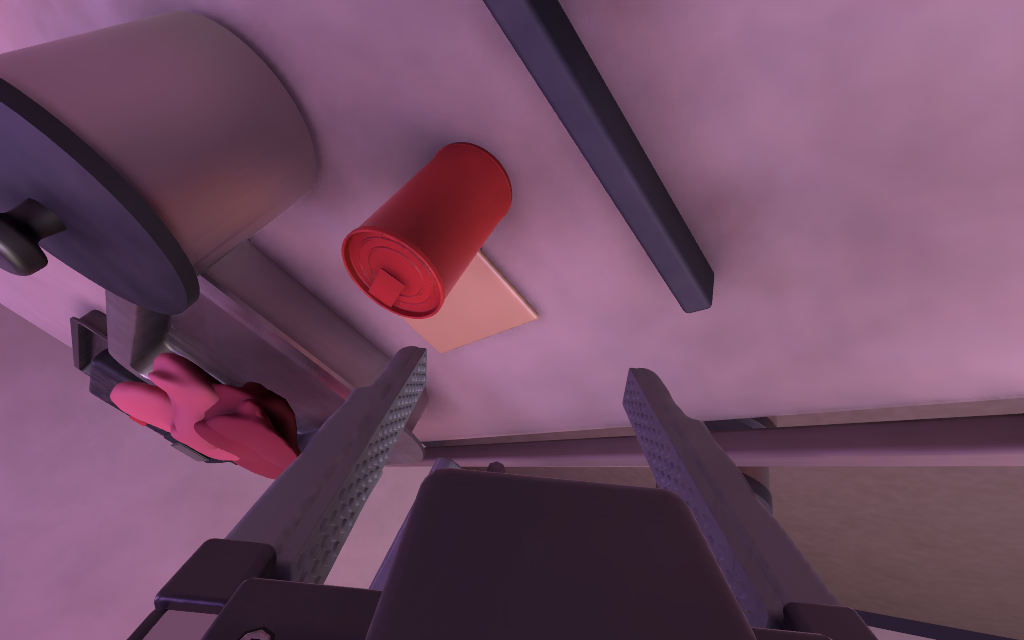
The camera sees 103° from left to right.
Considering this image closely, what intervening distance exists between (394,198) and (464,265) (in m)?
0.046

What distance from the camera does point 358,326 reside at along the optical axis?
16.70 inches

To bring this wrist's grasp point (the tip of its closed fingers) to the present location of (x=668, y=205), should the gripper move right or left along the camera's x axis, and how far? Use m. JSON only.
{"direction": "right", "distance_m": 0.071}

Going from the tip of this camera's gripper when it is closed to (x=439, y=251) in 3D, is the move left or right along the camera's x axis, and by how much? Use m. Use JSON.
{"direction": "left", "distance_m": 0.038}

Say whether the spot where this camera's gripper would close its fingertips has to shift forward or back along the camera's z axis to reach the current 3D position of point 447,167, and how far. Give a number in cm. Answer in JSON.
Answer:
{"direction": "forward", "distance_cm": 4.4}

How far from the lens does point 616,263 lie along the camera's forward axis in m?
0.250

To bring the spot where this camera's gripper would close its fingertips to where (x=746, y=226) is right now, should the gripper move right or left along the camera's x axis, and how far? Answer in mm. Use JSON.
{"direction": "right", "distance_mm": 112}

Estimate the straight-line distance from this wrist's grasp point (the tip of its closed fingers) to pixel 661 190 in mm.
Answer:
114

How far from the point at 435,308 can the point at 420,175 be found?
69 millimetres

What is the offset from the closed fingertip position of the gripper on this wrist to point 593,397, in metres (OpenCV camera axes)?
(0.066, 0.045, 0.192)

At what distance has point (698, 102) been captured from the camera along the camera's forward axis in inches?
6.92

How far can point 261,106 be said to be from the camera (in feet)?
0.757

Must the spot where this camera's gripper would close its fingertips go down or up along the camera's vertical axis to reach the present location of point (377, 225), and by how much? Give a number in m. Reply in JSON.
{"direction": "up", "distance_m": 0.064}

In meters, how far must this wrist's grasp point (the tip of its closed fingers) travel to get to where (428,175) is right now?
0.114

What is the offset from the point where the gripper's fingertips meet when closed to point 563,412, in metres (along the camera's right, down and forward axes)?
(0.044, 0.067, 0.229)

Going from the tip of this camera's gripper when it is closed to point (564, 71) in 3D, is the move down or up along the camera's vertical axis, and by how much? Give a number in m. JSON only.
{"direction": "up", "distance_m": 0.120}

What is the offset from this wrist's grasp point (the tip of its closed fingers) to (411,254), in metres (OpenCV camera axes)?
(-0.050, -0.052, 0.014)

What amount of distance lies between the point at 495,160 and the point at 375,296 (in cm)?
10.0

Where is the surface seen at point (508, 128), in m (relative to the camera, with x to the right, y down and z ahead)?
(-0.002, -0.101, 0.215)

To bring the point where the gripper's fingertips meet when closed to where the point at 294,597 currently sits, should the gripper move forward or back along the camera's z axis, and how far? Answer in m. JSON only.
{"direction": "back", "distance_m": 0.113}
